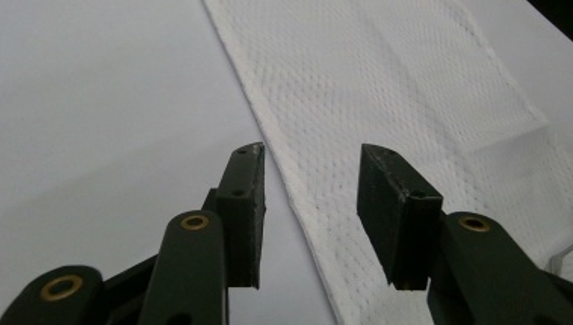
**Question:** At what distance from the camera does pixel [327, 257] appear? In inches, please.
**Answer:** 6.6

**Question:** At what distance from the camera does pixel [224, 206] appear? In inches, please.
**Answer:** 3.0

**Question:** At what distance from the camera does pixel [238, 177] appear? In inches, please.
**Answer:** 3.3

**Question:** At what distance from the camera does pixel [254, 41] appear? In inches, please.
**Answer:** 8.8

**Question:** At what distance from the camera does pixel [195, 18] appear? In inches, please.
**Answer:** 8.4

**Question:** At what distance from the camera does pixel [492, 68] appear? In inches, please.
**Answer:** 12.7

